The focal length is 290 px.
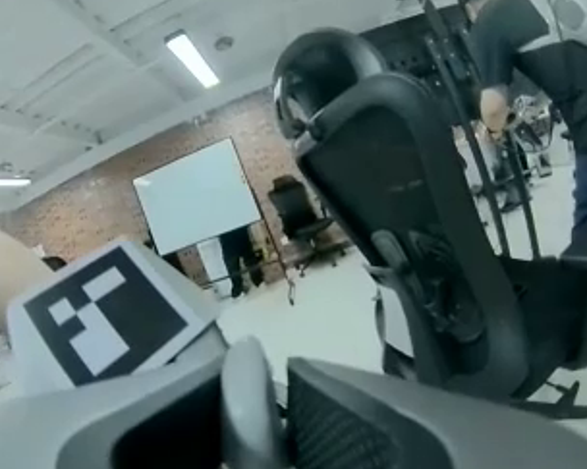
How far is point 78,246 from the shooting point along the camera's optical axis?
3997mm

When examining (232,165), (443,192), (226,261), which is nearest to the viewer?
(443,192)

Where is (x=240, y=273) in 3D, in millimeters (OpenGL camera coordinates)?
(-637, -474, -3487)

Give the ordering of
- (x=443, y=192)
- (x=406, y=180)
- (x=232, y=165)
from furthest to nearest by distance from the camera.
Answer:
(x=232, y=165) → (x=406, y=180) → (x=443, y=192)

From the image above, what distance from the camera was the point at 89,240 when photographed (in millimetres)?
3982

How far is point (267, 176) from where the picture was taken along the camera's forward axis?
12.900 ft

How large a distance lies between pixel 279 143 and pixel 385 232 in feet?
11.358

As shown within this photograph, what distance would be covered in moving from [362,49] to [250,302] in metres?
3.018

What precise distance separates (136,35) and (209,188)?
1713mm

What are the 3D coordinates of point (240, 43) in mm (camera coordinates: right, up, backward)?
(-618, 2362, -3121)

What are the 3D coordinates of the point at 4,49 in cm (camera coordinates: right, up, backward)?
(-230.9, 146.7, -140.3)

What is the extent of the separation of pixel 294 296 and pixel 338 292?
50.1 cm

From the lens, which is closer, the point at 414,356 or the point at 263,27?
the point at 414,356

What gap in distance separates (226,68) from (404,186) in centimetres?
395.7

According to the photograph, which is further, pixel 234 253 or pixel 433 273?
pixel 234 253

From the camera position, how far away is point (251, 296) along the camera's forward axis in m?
3.364

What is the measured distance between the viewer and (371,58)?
0.409m

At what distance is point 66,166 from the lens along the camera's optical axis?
12.415ft

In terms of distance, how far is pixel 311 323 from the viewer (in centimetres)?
224.5

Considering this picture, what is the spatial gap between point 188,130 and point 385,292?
13.109 ft

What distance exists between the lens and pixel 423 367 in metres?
0.567

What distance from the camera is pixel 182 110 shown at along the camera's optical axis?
3.802 metres

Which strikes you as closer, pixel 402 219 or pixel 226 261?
pixel 402 219
